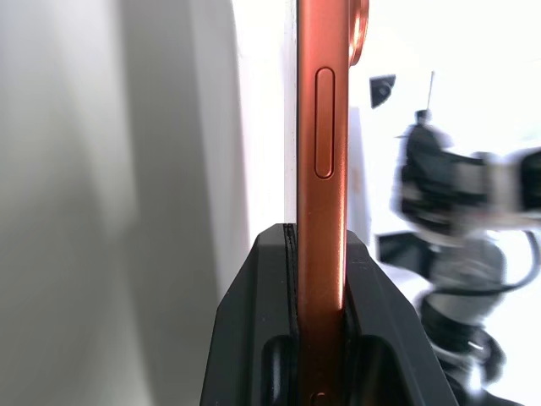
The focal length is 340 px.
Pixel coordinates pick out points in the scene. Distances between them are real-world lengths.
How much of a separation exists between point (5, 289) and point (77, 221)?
0.070 ft

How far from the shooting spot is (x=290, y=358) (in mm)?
58

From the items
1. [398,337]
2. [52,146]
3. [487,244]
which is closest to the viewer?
[398,337]

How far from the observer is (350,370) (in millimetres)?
63

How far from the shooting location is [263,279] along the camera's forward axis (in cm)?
6.9

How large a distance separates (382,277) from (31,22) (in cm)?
9.8

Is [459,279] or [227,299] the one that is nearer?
[227,299]

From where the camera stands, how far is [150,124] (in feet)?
0.35

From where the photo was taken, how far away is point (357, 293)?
6.7 centimetres

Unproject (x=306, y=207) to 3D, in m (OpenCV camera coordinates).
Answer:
(0.007, 0.000, 0.064)

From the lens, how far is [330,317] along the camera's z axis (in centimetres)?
6.4

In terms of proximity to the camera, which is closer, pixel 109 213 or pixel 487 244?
pixel 109 213

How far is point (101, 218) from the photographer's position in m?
0.09

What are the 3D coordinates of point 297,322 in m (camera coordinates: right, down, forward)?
(0.005, 0.023, 0.064)

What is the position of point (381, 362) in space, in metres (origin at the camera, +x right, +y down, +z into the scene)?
(0.020, 0.028, 0.058)

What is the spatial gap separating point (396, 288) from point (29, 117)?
0.295 ft

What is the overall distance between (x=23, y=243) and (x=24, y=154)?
20 mm

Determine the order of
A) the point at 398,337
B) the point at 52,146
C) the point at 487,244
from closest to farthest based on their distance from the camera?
the point at 398,337
the point at 52,146
the point at 487,244

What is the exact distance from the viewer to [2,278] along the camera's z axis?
0.230 ft

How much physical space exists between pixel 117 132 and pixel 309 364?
0.08m

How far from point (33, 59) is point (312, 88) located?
0.07 m

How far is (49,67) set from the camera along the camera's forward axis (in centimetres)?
7.9

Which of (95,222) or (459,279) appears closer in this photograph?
(95,222)
